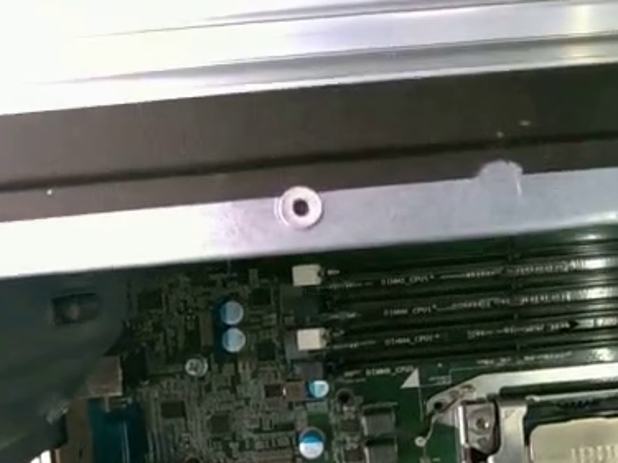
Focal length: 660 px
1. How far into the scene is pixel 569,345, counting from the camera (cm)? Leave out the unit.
21.6
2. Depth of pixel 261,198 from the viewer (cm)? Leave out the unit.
7.5
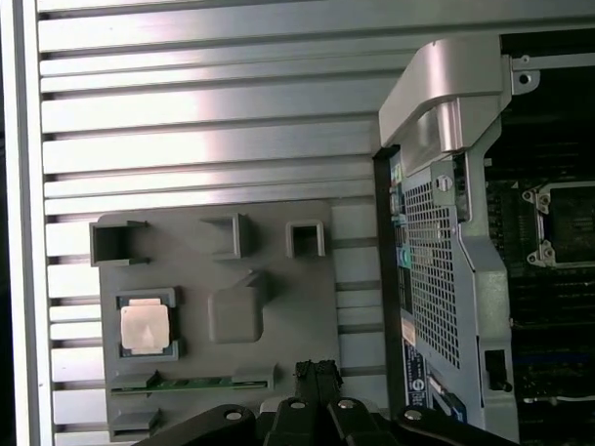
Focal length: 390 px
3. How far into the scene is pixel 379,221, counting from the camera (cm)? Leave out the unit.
34.4
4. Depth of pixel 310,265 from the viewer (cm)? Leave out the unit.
35.7
